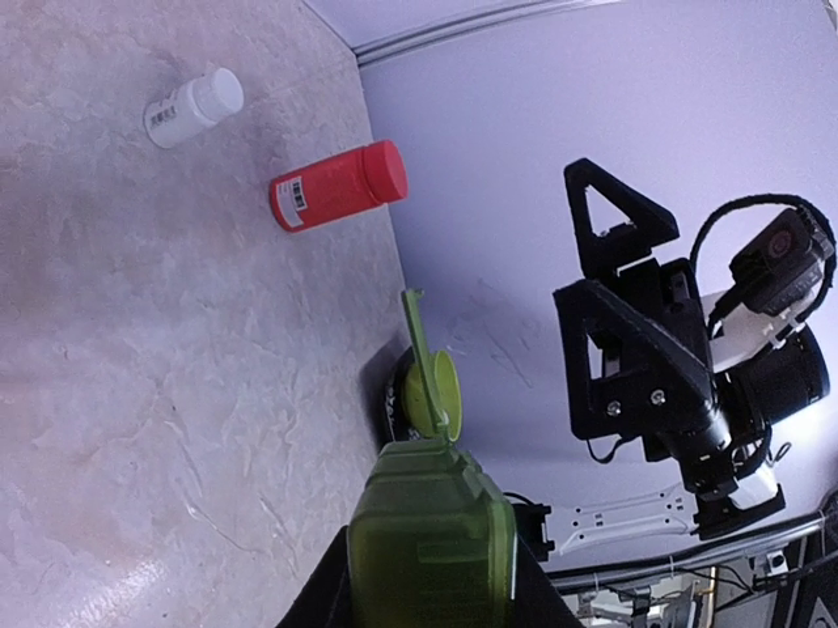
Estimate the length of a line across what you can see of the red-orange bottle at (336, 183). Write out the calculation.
Real span ≈ 4.8 cm
Opposite edges: (329, 158), (347, 215)
Apparent span = sqrt((347 - 329)^2 + (215 - 158)^2) = 60 px
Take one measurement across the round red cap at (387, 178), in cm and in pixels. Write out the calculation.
Real span ≈ 4.8 cm
Opposite edges: (376, 144), (395, 201)
Apparent span = sqrt((395 - 376)^2 + (201 - 144)^2) = 60 px
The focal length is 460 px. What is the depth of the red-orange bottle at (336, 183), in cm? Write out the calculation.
Distance = focal length * real span / apparent span = 460 * 4.8 / 60 = 36.8 cm
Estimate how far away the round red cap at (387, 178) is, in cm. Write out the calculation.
Distance = focal length * real span / apparent span = 460 * 4.8 / 60 = 36.8 cm
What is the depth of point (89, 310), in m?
0.18
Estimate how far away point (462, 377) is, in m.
0.77
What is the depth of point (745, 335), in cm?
19.5
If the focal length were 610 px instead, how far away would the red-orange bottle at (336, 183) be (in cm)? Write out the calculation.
Distance = focal length * real span / apparent span = 610 * 4.8 / 60 = 48.8 cm
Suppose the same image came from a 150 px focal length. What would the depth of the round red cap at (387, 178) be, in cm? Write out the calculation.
Distance = focal length * real span / apparent span = 150 * 4.8 / 60 = 12.0 cm
